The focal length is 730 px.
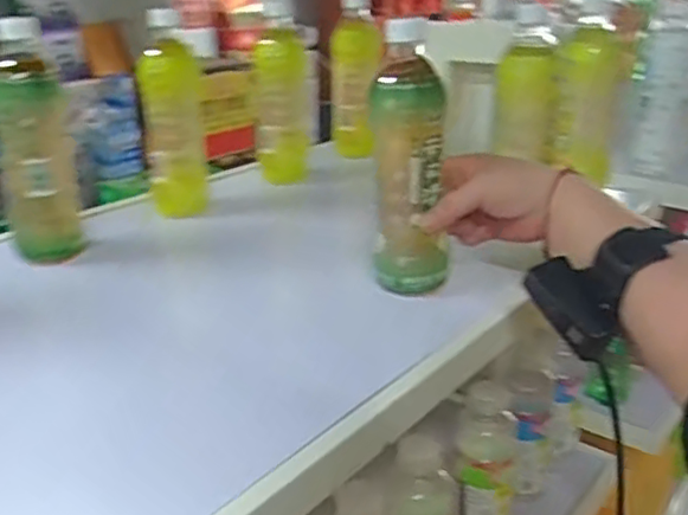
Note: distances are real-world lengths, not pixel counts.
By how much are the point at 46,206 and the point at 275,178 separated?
0.35m

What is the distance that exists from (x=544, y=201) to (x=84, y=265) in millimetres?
431

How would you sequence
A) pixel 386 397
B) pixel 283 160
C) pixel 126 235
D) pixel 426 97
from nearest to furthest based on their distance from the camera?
pixel 386 397
pixel 426 97
pixel 126 235
pixel 283 160

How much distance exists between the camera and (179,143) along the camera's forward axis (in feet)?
2.61

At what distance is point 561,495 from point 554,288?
550mm

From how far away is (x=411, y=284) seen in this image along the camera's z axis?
2.028 ft

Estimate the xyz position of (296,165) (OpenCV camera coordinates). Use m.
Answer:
(-0.063, -0.122, 0.955)

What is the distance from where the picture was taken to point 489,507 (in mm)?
830

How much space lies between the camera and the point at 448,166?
61.6cm

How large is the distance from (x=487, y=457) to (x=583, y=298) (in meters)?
0.37

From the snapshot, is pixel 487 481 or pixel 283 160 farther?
pixel 283 160

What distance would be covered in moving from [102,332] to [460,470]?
426 millimetres

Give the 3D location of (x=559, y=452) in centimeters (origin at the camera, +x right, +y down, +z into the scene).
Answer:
(30.2, 27.4, 102.4)

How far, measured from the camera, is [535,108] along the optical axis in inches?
30.65

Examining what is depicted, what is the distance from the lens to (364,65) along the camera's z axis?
1.06 metres

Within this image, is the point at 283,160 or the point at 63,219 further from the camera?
the point at 283,160

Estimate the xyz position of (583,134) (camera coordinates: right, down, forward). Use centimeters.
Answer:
(31.2, -16.1, 94.8)

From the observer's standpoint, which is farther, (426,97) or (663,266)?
(426,97)

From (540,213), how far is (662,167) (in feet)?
1.86

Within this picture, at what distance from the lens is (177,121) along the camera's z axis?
789 mm

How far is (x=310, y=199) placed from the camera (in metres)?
0.92

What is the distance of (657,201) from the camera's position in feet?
3.20

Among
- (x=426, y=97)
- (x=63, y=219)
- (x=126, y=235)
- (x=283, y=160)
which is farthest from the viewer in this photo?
(x=283, y=160)
